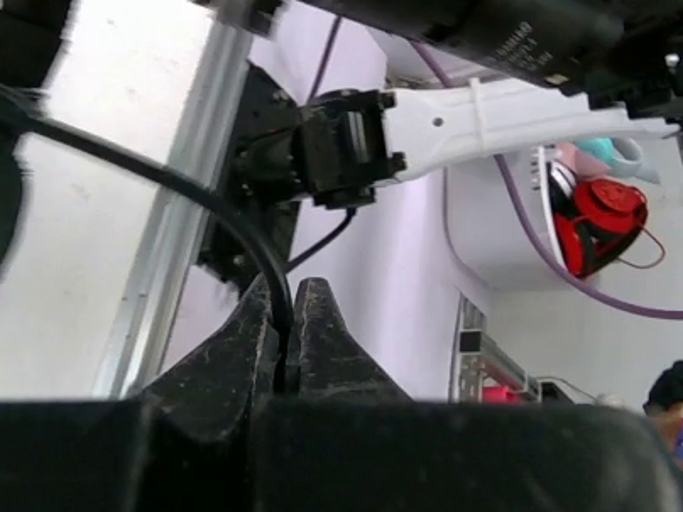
At what distance from the camera does the spot at (217, 249) appear, in inches? No need to be exact. Spell it out. Answer: Twenty-one inches.
Tell me the distance between the camera and the spot at (458, 320). Measure in inches. No need to be exact. Spell it out. Answer: Thirty-seven inches.
How far away from the viewer does the spot at (406, 193) sit, in inches? No need to be exact. Spell it out. Answer: Thirty-three inches.
